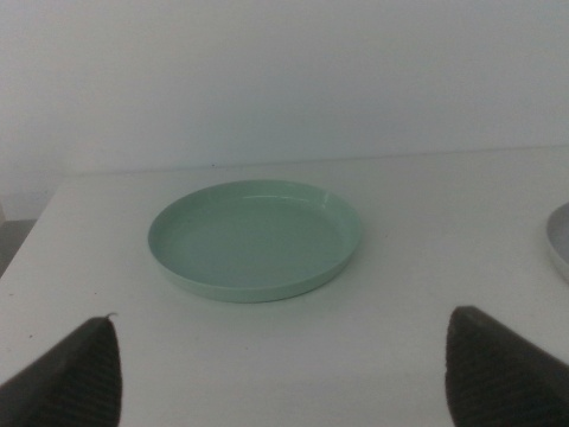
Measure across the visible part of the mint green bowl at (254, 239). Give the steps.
Physical span ≈ 17.9 cm
Edge pixels: (148, 241), (358, 241)
Apparent span = 358 − 148 = 210 px
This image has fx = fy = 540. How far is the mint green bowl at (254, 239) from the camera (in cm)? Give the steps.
Depth = focal length × physical span / apparent span = 540 × 17.9 / 210 = 46.0 cm
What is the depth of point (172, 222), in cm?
50.1
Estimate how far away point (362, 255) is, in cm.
45.5
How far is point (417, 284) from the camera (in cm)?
41.7
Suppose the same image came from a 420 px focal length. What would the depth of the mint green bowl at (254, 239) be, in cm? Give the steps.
Depth = focal length × physical span / apparent span = 420 × 17.9 / 210 = 35.8 cm
